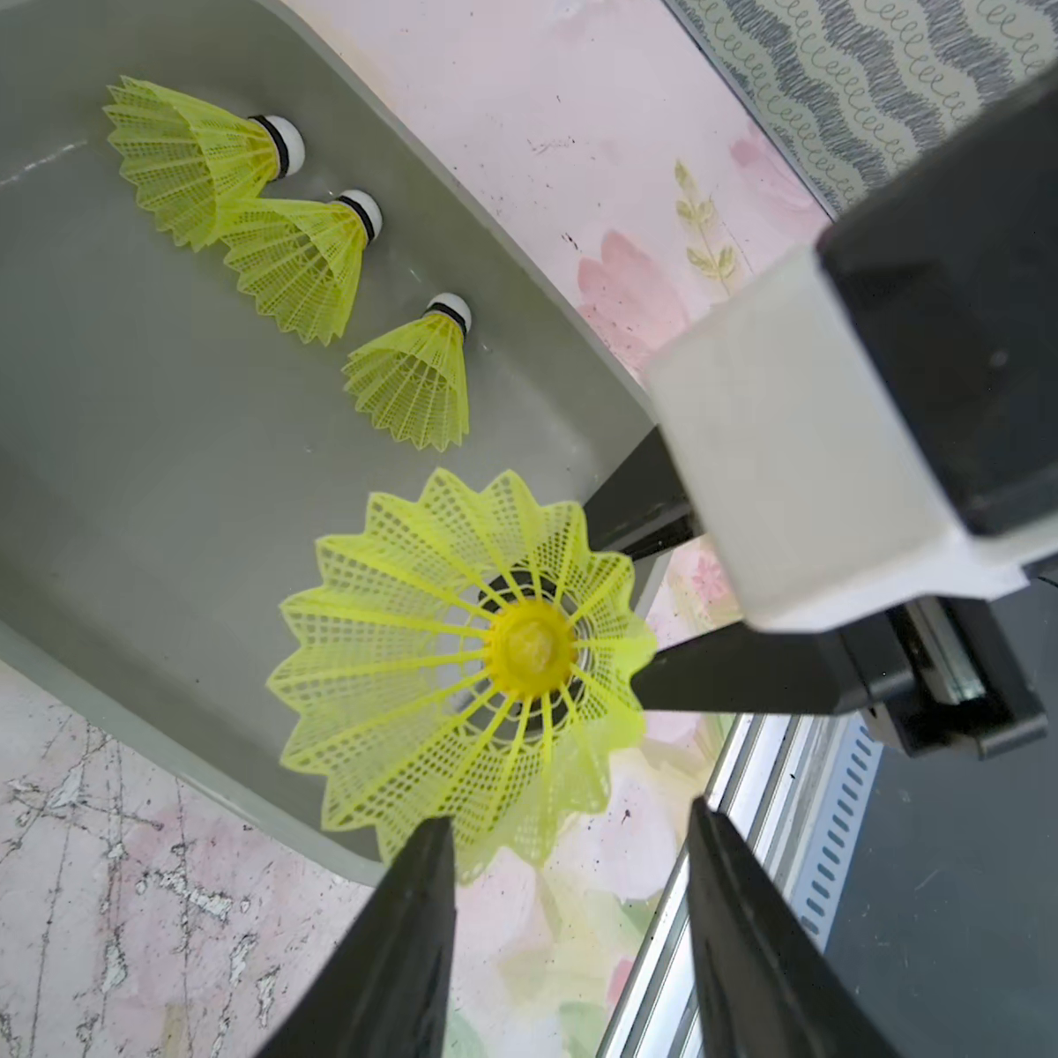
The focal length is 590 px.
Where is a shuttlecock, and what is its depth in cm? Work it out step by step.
Location: (201, 160)
Endpoints: (175, 239), (211, 104)
Size in the image = √((211 - 175)² + (239 - 104)²) = 140 px
True size ≈ 6.1 cm
Depth = focal length × true size / size in the image = 590 × 6.1 / 140 = 25.7 cm
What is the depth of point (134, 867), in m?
0.244
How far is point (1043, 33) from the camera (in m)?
0.448
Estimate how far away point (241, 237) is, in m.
0.285
